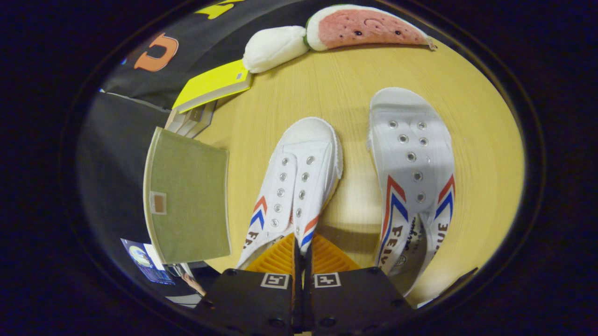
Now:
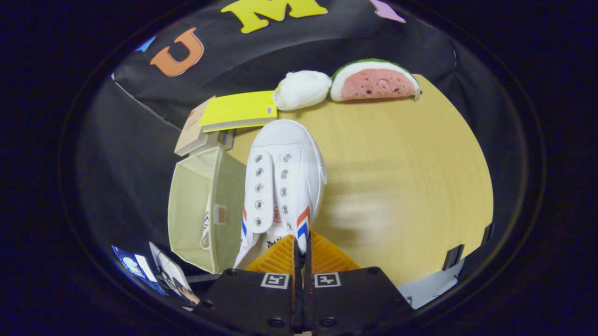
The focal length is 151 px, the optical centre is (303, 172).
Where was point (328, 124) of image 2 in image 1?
[306, 78]
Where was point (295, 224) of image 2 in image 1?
moved
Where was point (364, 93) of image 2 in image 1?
[351, 34]
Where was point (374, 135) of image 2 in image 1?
[375, 84]
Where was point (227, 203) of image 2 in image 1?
[168, 191]
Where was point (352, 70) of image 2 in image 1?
[325, 13]
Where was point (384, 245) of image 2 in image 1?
hidden
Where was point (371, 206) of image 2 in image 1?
[360, 207]
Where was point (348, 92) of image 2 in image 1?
[328, 35]
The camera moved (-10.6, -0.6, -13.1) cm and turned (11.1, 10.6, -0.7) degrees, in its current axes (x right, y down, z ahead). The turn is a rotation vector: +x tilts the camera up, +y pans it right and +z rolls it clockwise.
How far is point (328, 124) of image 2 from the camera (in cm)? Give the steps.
Match in image 1: (306, 78)
Lens distortion: too large to triangulate
Estimated depth ≈ 39.5 cm
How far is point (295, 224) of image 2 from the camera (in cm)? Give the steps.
Match in image 1: it moved, so can't triangulate
Estimated depth ≈ 12.2 cm
